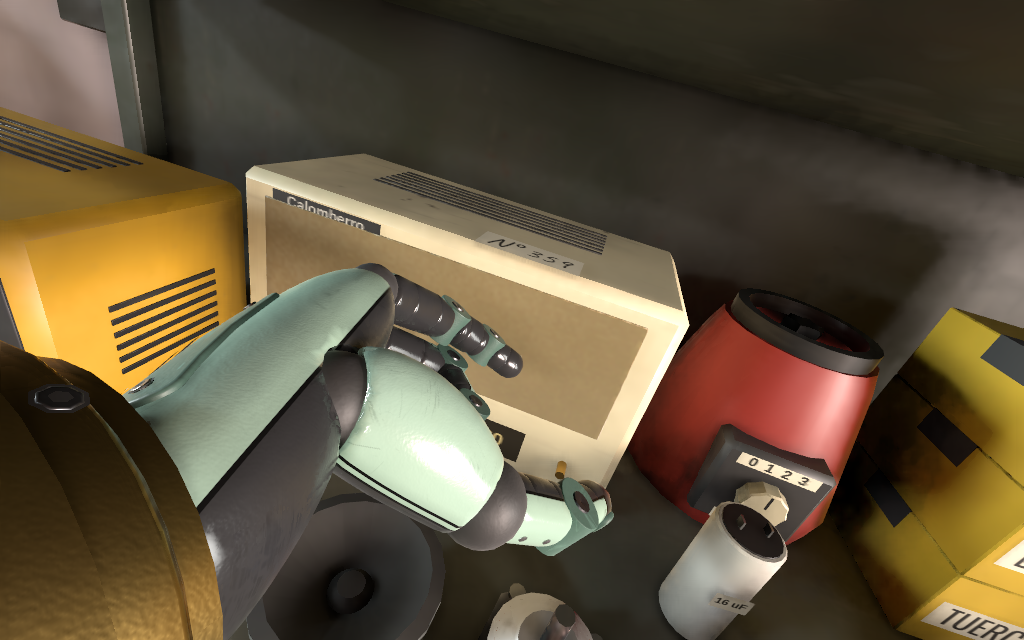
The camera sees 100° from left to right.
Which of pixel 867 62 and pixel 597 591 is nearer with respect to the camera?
pixel 867 62

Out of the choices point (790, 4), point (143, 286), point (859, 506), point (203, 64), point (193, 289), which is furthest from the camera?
point (203, 64)

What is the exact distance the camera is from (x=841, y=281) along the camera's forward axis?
0.410 metres

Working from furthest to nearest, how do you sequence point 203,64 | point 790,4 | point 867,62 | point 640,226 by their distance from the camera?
1. point 203,64
2. point 640,226
3. point 867,62
4. point 790,4

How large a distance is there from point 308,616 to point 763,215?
1.460ft

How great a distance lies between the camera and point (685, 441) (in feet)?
1.028

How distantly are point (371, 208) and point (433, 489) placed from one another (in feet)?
0.664

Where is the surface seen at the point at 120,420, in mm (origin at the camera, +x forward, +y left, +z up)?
(44, 40, -10)

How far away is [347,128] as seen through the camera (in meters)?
0.456

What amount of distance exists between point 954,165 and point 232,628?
52.5 cm

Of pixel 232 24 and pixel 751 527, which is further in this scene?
pixel 232 24

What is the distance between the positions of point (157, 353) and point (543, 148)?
346mm

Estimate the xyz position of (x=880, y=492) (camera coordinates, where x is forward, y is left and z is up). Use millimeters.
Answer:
(316, -269, -126)

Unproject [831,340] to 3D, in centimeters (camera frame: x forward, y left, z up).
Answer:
(31.9, -23.6, -1.5)

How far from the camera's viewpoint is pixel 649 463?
0.335 meters

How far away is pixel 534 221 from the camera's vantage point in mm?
302

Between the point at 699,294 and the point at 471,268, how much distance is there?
29.9 centimetres

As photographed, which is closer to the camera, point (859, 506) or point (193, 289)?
point (193, 289)

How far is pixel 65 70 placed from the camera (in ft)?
1.694

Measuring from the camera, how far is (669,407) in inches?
12.98

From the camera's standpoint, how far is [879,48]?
13.3 centimetres

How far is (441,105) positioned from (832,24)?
1.196ft

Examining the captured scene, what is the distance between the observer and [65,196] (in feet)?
0.680
